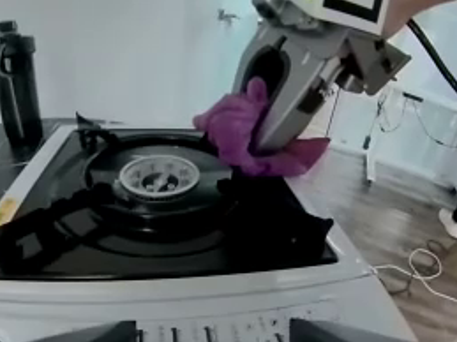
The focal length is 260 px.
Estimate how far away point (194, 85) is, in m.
1.70
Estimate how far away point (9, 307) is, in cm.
10.7
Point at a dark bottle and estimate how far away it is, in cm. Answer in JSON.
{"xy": [11, 52], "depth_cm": 33.7}
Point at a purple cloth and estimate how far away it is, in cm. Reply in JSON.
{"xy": [232, 124], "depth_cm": 22.4}
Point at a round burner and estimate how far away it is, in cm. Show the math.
Location: (164, 177)
Edges: (119, 178), (200, 178)
Size in pixels = 200 − 119 = 81 px
Physical size ≈ 6.9 cm
Distance from the camera = focal length × physical size / size in pixels = 260 × 6.9 / 81 = 22.1 cm
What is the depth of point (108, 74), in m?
1.13
